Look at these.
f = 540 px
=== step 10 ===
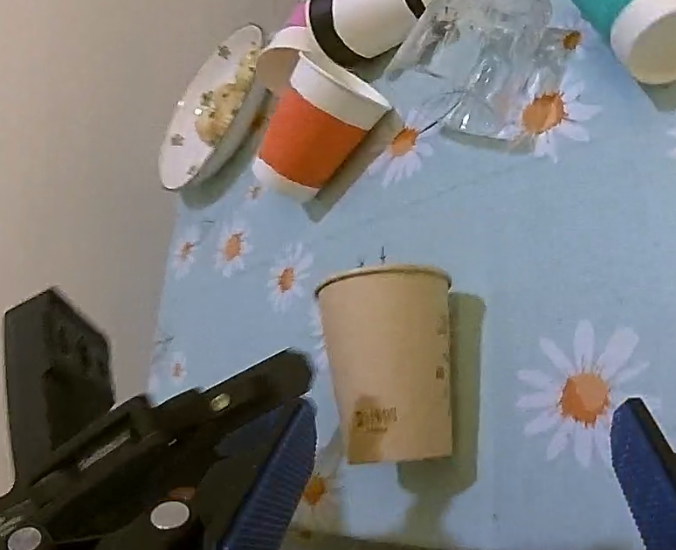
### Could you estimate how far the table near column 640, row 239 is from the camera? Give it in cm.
21.3

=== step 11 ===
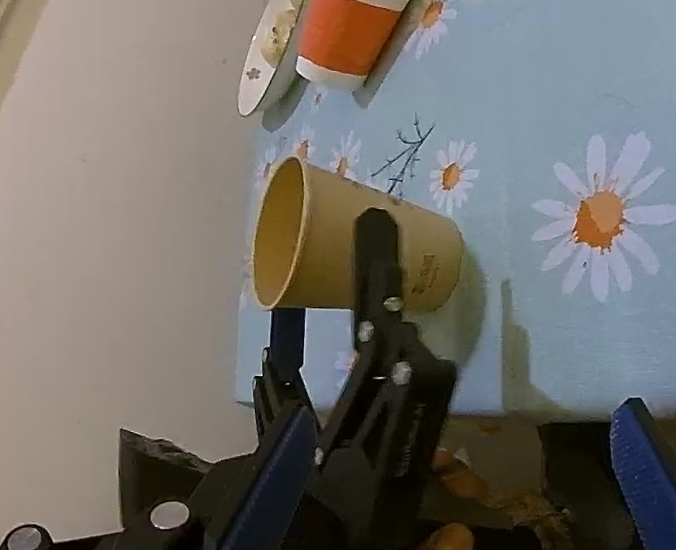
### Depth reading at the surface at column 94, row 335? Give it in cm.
77.8

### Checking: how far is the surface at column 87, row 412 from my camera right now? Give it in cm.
75.1

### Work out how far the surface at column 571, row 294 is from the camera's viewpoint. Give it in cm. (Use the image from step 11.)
19.1

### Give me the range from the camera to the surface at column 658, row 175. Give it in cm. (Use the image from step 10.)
21.3

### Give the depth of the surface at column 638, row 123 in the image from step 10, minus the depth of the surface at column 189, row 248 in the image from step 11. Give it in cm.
-64.6

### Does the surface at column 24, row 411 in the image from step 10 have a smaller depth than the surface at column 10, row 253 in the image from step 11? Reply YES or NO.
YES

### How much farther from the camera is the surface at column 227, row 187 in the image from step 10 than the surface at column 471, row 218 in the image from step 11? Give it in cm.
28.7

